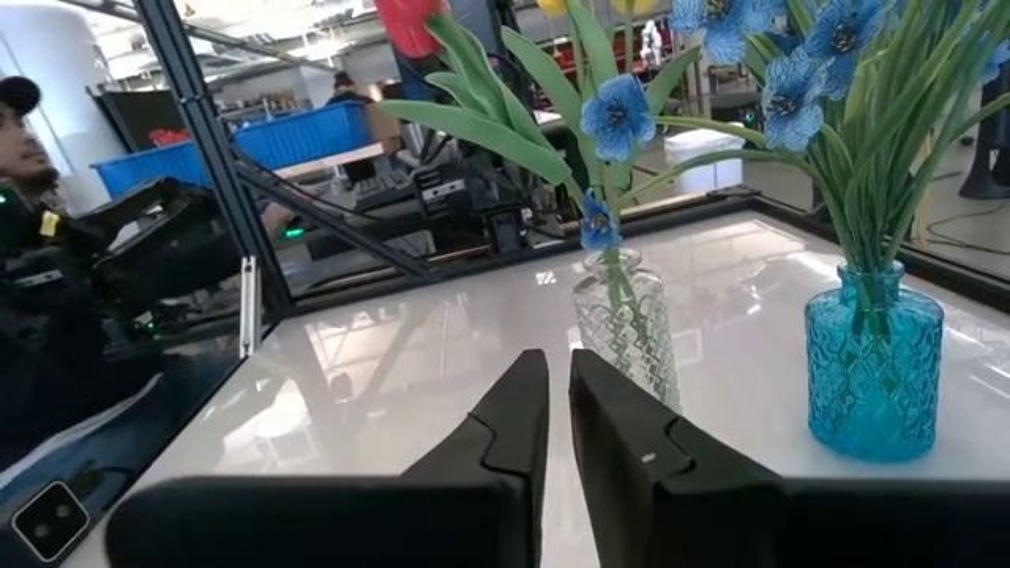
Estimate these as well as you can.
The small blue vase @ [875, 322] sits 0.27 meters from the camera.
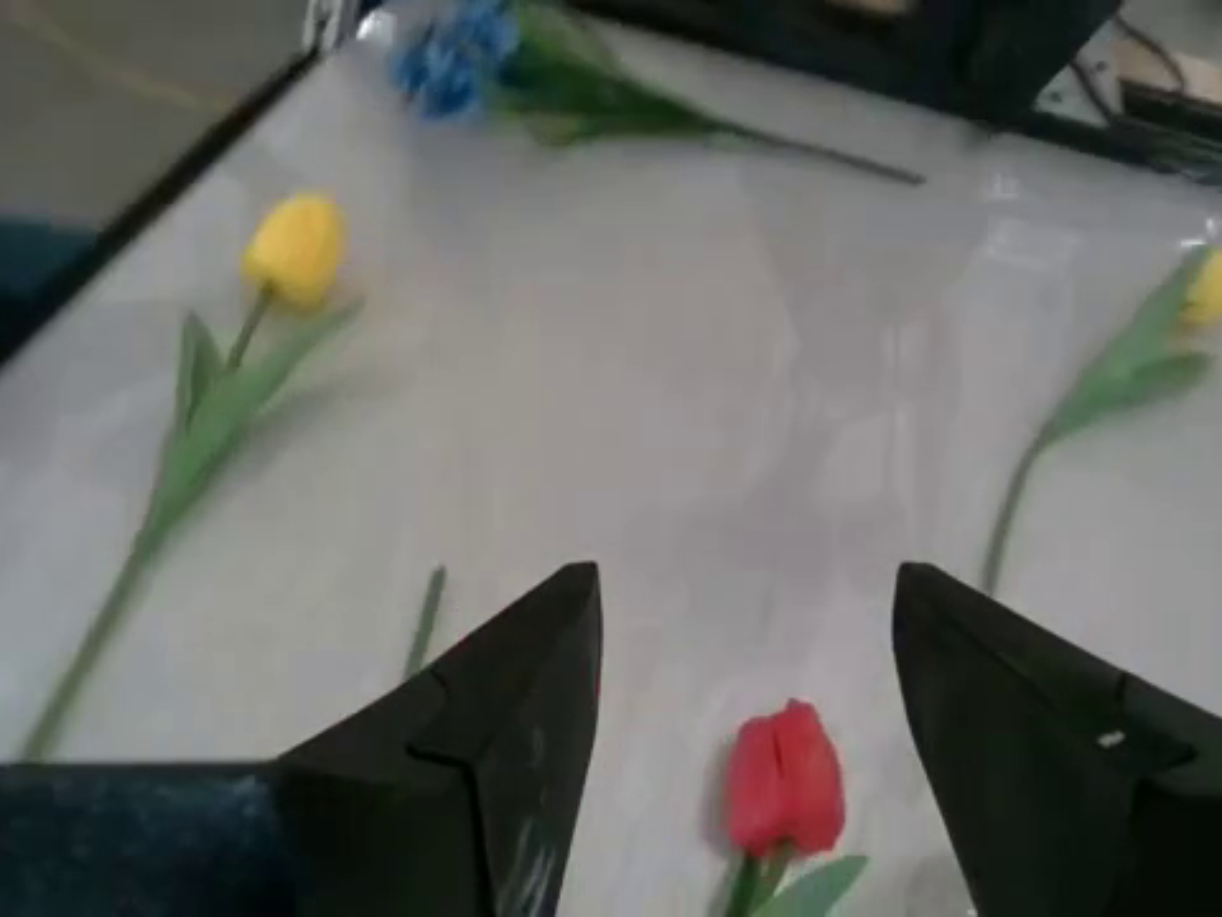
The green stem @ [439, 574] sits 0.28 meters from the camera.
